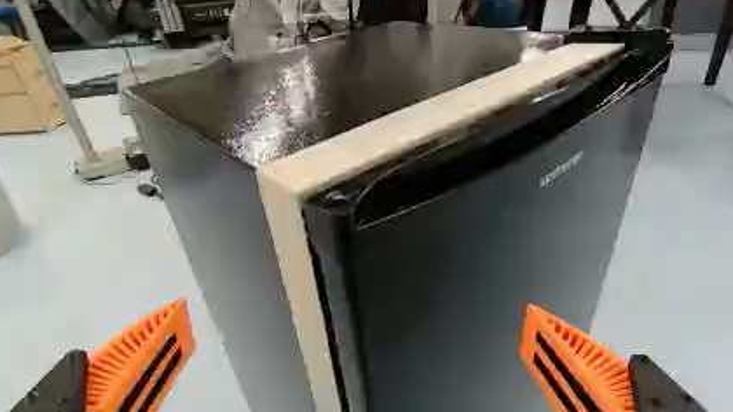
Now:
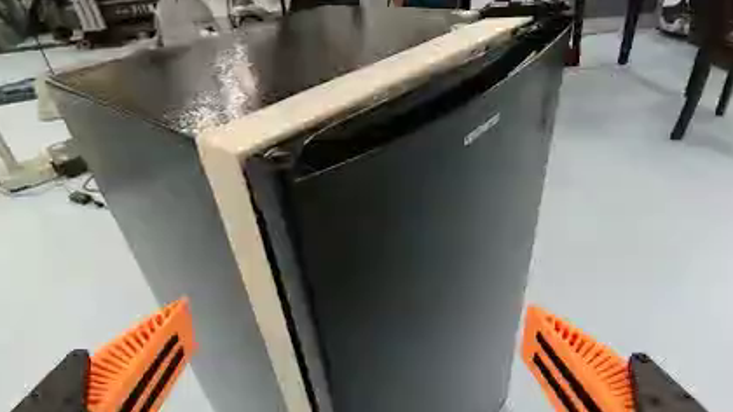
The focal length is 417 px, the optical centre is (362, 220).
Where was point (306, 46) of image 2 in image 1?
[372, 68]
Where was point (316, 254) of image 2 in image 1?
[370, 302]
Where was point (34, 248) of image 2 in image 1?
[102, 235]
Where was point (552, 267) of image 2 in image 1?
[615, 305]
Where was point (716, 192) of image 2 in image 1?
out of view
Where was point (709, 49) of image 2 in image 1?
out of view
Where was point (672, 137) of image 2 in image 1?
out of view
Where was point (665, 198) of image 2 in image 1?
out of view
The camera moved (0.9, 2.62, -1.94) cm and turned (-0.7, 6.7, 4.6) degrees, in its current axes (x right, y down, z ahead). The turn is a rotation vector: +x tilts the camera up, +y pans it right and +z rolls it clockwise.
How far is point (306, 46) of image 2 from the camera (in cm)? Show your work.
In image 1: (372, 68)
Lens distortion: small
Corrected for the turn = (372, 68) rotated by (0.7, -6.7, -4.6) degrees = (311, 63)
Parallax in y = 63 − 46 = 17 px
Pixels from centre = 63 − 220 = -157 px
Depth = (focal length × move down − pixels from centre × move ahead) ÷ parallax = (417 × 2.62 − (-157) × (-1.94)) ÷ 17 = (1092.54 − 304.58) ÷ 17 = 787.96 ÷ 17 = 46.4 cm
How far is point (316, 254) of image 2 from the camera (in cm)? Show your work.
In image 1: (370, 302)
Lens distortion: small
Corrected for the turn = (370, 302) rotated by (0.7, -6.7, -4.6) degrees = (328, 298)
Parallax in y = 298 − 254 = 44 px
Pixels from centre = 298 − 220 = 78 px
Depth = (focal length × move down − pixels from centre × move ahead) ÷ parallax = (417 × 2.62 − 78 × (-1.94)) ÷ 44 = (1092.54 − (-151.32)) ÷ 44 = 1243.86 ÷ 44 = 28.3 cm
